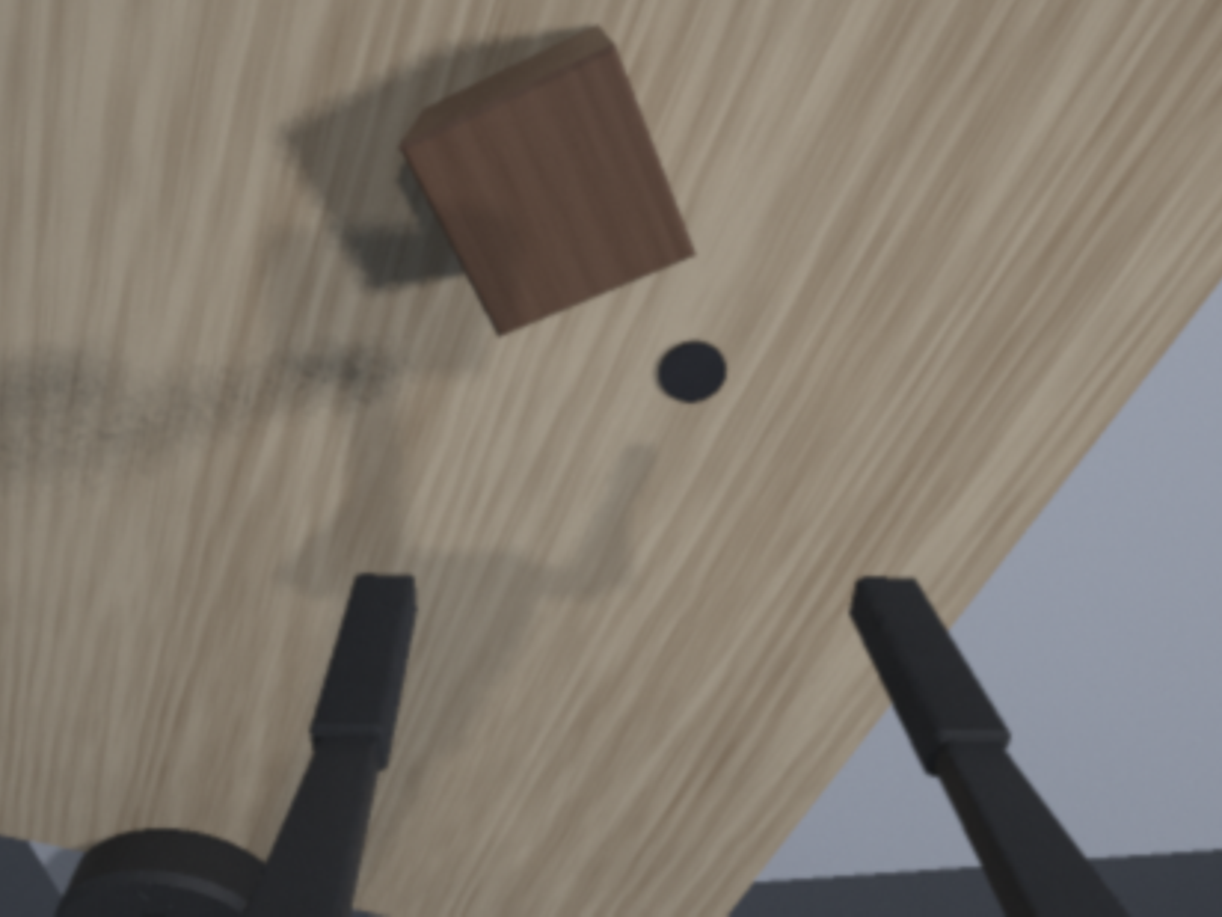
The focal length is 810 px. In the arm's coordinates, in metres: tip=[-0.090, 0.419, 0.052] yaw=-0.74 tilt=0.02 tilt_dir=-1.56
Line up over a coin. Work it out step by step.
Coin: at (692, 372)
Going straight down, the gripper lands at: (583, 294)
Offset right in the image ≈ 0.032 m
Offset up in the image ≈ -0.023 m
Image right, in the arm's axes = (cos(yaw), sin(yaw)) = (cos(-0.74), sin(-0.74)) = (0.738, -0.674)
Image up, in the arm's axes = (-sin(yaw), cos(yaw)) = (0.674, 0.738)
Move = offset right × image right + offset up × image up = 0.032 × (0.738, -0.674) + (-0.023) × (0.674, 0.738) = (0.008, -0.039) m
New position = tip + move = (-0.090, 0.419) + (0.008, -0.039) = (-0.082, 0.380) m
Length of the move = √(0.008² + (-0.039)²) = 0.040 m
Already lined up (within 0.02 m)? 0.040 ≥ 0.02, so no
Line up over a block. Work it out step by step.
Block: at (547, 182)
Going straight down, the gripper lands at: (583, 294)
Offset right in the image ≈ -0.011 m
Offset up in the image ≈ 0.044 m
Image right, in the arm's axes = (cos(yaw), sin(yaw)) = (cos(-0.74), sin(-0.74)) = (0.738, -0.674)
Image up, in the arm's axes = (-sin(yaw), cos(yaw)) = (0.674, 0.738)
Move = offset right × image right + offset up × image up = -0.011 × (0.738, -0.674) + 0.044 × (0.674, 0.738) = (0.022, 0.040) m
New position = tip + move = (-0.090, 0.419) + (0.022, 0.040) = (-0.068, 0.459) m
Length of the move = √(0.022² + 0.040²) = 0.046 m
Already lined up (within 0.02 m)? 0.046 ≥ 0.02, so no
